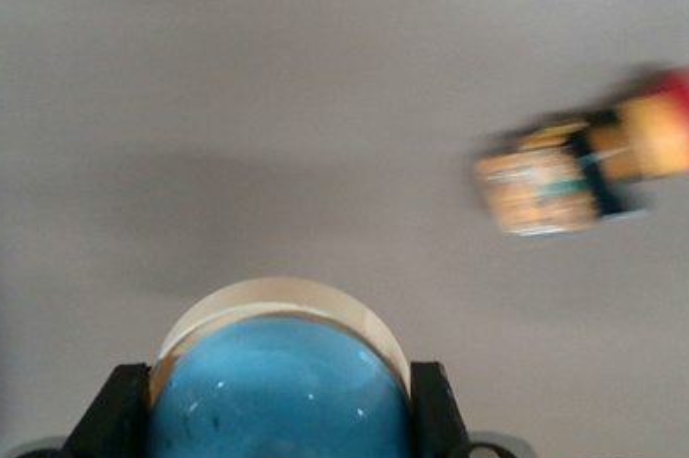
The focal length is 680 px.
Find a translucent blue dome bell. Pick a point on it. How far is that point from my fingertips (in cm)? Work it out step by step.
Where the fingertips would meet: pixel (277, 391), depth ≈ 16.4 cm
Translucent blue dome bell: pixel (281, 441), depth ≈ 13.1 cm
Ahead = object depth − fingertip depth = 13.1 − 16.4 = -3.3 cm
Right of the fingertips ≈ 0.3 cm
Down from the fingertips ≈ -0.2 cm
Straight-line distance = √(ahead² + right² + down²) = √((-3.3)² + 0.3² + (-0.2)²) = 3.3 cm
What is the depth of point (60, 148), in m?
0.280
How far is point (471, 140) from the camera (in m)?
0.264
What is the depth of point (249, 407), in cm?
13.3
